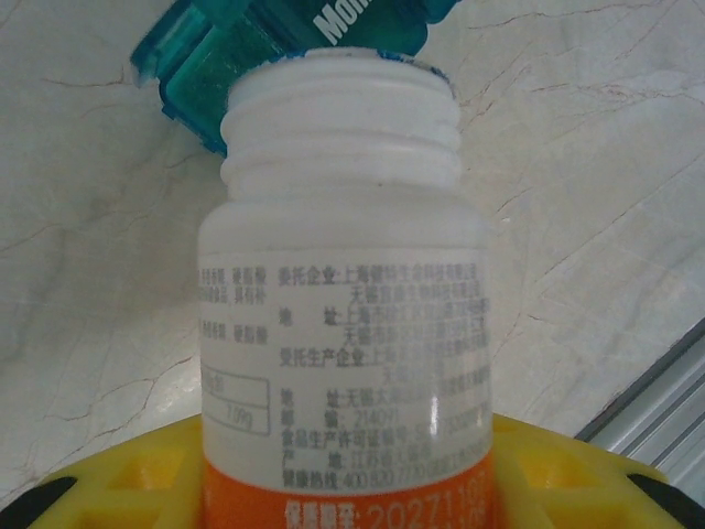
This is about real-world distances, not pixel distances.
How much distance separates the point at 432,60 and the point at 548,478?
117 mm

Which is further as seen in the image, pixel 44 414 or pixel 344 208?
pixel 44 414

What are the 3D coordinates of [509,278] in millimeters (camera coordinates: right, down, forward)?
(64, 5, 168)

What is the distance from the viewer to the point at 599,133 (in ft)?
0.549

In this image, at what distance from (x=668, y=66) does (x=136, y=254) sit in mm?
209

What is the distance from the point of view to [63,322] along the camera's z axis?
4.37 inches

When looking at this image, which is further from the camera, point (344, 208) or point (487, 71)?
point (487, 71)

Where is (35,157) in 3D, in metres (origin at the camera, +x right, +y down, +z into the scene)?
(-0.072, -0.025, 0.100)

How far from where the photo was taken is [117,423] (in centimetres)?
12.3

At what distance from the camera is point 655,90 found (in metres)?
0.173

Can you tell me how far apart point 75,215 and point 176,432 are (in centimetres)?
6.5

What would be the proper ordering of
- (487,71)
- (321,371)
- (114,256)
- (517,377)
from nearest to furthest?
1. (321,371)
2. (114,256)
3. (487,71)
4. (517,377)

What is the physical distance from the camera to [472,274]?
59 millimetres

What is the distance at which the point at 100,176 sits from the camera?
4.17 inches

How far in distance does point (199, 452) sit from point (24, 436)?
79 millimetres

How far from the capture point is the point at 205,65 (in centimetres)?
8.7

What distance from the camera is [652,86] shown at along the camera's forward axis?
172 millimetres

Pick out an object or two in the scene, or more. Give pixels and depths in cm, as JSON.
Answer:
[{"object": "teal containers", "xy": [221, 56], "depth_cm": 8.7}, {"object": "small white bottle", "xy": [343, 299], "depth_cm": 5.1}, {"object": "rail", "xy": [661, 398], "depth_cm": 23.6}]
